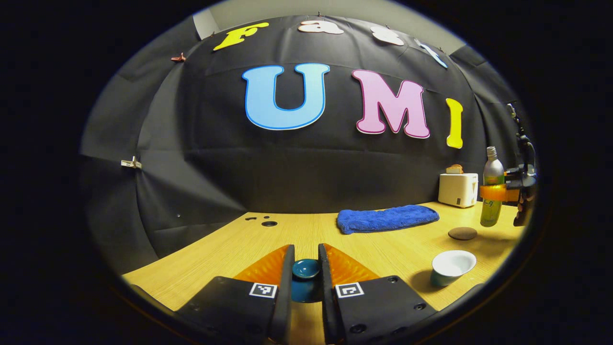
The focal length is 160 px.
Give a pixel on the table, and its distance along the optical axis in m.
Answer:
(382, 249), 0.295 m

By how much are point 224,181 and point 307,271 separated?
580mm

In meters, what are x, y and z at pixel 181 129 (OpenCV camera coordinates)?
(-0.559, -0.230, 0.474)

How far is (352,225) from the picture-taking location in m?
0.43

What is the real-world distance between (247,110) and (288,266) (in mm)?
563

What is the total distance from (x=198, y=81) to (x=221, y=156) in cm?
45.0

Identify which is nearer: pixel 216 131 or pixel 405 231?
pixel 405 231

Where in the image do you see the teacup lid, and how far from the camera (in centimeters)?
(305, 269), 10.9 centimeters

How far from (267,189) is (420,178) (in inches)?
27.52

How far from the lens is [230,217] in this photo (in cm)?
60.2

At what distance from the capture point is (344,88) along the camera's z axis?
0.50m

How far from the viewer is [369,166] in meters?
0.58

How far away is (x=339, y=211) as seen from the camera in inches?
25.26

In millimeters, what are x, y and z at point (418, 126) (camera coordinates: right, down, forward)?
(482, -247, 528)

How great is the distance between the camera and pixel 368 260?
25.6 cm

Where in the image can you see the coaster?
[462, 233]

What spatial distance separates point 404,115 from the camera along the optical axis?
519 mm

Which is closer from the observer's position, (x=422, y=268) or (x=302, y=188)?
(x=422, y=268)

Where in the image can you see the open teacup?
[453,265]

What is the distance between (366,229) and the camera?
0.42m

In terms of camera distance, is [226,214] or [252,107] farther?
[226,214]
